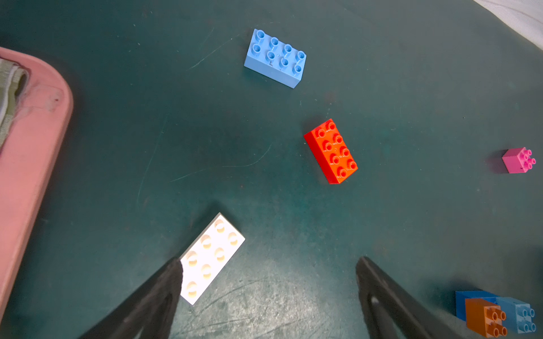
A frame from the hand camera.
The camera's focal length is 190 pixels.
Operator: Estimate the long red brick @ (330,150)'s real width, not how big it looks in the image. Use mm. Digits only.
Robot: 35
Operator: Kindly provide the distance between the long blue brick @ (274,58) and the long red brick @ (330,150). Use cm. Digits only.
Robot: 10.9
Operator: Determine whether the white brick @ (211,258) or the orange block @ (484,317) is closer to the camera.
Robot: white brick
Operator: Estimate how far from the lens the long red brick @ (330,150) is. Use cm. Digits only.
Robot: 20.7
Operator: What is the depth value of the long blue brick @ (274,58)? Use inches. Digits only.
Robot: 7.8
